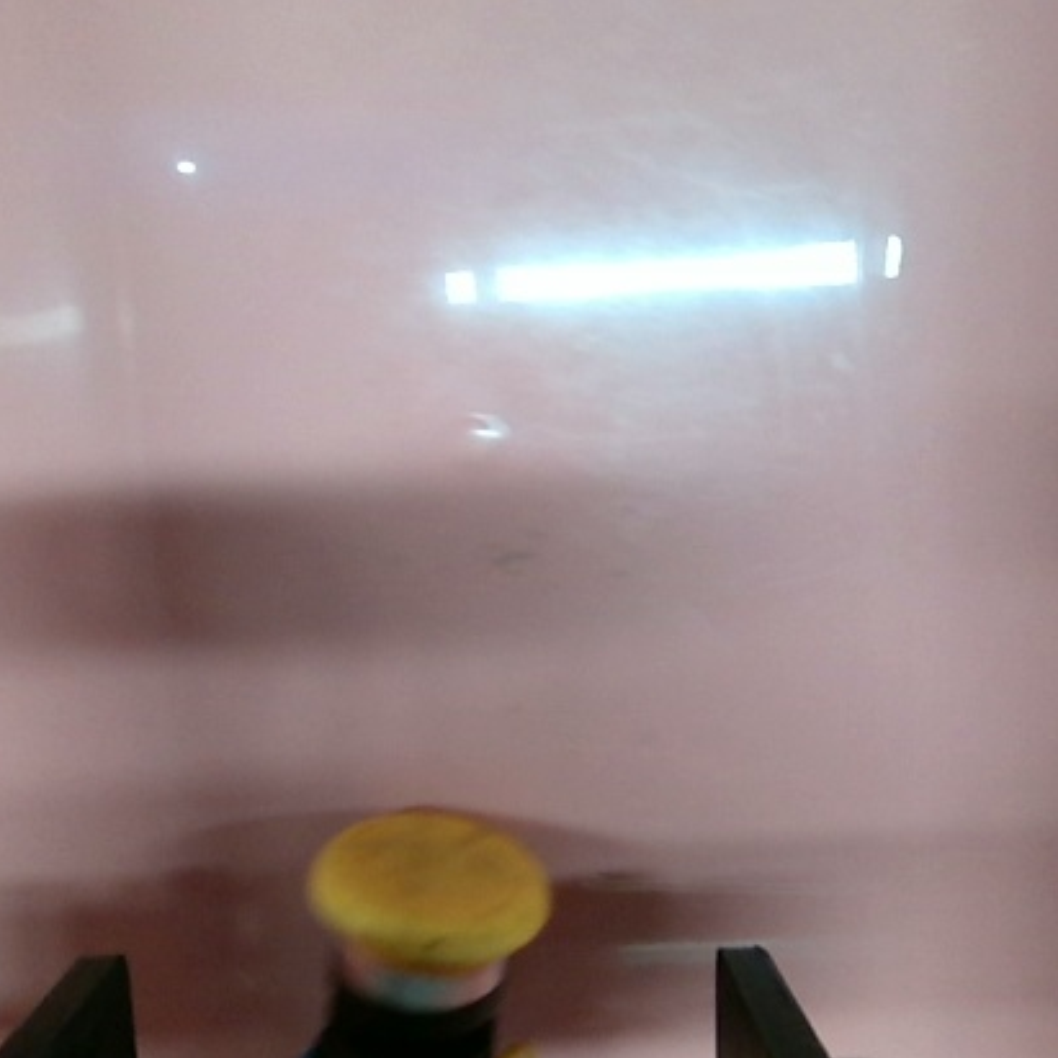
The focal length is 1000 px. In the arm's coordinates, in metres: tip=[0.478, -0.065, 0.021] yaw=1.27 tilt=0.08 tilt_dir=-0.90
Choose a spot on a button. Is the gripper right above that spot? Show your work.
Button: pixel (426, 1002)
Going straight down, the gripper lands at: (426, 981)
Gap right in the image ~ 0.001 m
Gap up in the image ~ -0.002 m
Image right, in the arm's axes = (cos(yaw), sin(yaw)) = (cos(1.27), sin(1.27)) = (0.296, 0.955)
Image up, in the arm's axes = (-sin(yaw), cos(yaw)) = (-0.955, 0.296)
Move = gap right * image right + gap up * image up = 0.001 * (0.296, 0.955) + (-0.002) * (-0.955, 0.296) = (0.002, 0.000) m
Goal = tip + move = (0.478, -0.065) + (0.002, 0.000) = (0.480, -0.065) m
Length of the move = sqrt(0.002**2 + 0.000**2) = 0.002 m
Lined up (within 0.02 m)? 0.002 < 0.02, so yes
